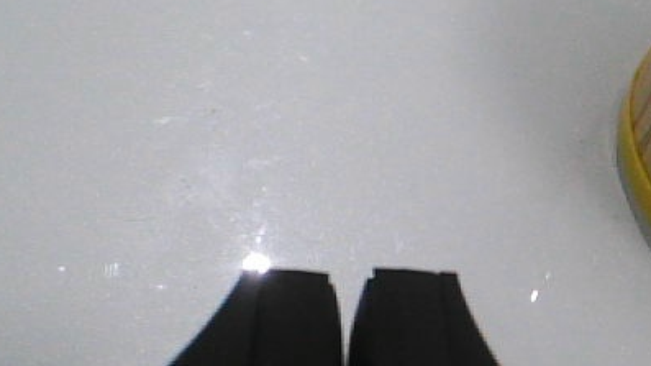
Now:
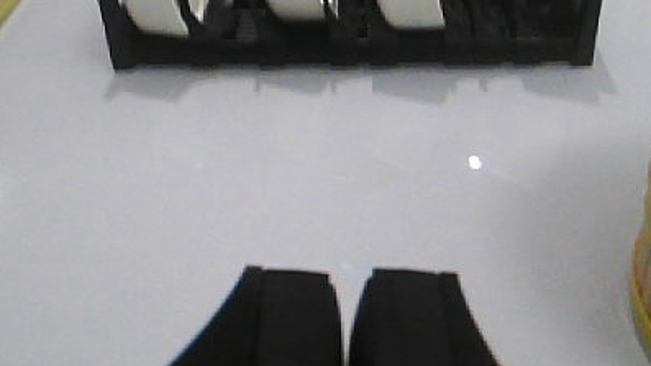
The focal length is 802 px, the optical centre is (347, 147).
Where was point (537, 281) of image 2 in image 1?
[520, 102]
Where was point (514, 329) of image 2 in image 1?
[488, 151]
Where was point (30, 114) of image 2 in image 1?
out of view
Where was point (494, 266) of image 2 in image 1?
[475, 80]
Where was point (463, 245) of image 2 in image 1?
[443, 52]
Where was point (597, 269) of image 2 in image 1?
[587, 96]
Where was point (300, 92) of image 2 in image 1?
out of view
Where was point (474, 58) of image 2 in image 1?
out of view
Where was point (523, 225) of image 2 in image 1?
[513, 38]
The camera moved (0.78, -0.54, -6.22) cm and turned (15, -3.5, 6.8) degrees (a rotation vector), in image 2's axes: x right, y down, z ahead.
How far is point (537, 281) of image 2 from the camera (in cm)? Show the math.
In image 1: (520, 102)
Lens distortion: small
Without the rotation = (520, 102) rotated by (-15, 3.5, -6.8) degrees = (581, 291)
Disparity in x = 581 − 537 = 44 px
Pixels from centre = 581 − 347 = 234 px
Depth = (focal length × move right − pixels from centre × move ahead) ÷ disparity = (802 × 0.78 − 234 × (-6.22)) ÷ 44 = (625.56 − (-1455.48)) ÷ 44 = 2081.04 ÷ 44 = 47.3 cm
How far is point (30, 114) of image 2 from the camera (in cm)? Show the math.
In image 1: out of view, so can't triangulate
Estimated depth ≈ 63.6 cm
